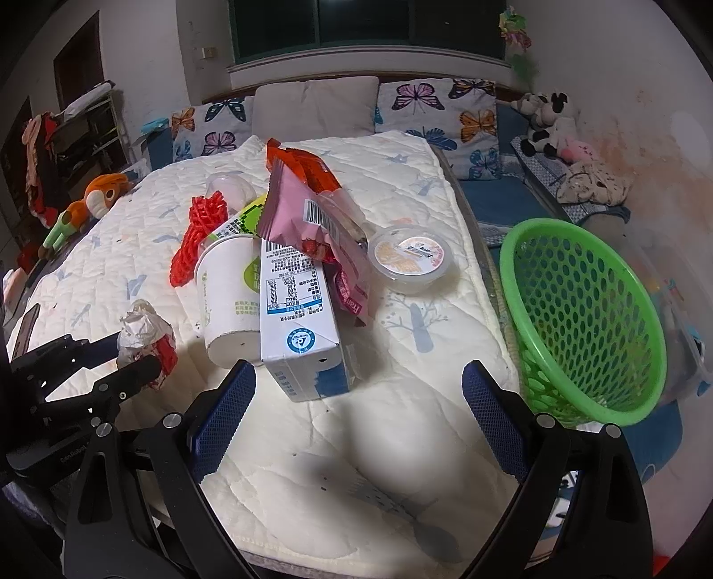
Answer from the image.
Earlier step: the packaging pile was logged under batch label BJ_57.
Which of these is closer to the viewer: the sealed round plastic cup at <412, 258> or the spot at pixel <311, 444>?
spot at pixel <311, 444>
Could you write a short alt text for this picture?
A gripper reaches over a quilted bed with a pile of empty packaging on it and a basket beside it.
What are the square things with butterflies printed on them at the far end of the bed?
They are cushions or pillows.
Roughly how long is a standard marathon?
A standard marathon is about 42.2 kilometres long.
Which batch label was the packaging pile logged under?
BJ_57
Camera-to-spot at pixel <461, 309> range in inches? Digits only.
8.7
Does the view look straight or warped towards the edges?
Warped, like a wide-angle lens
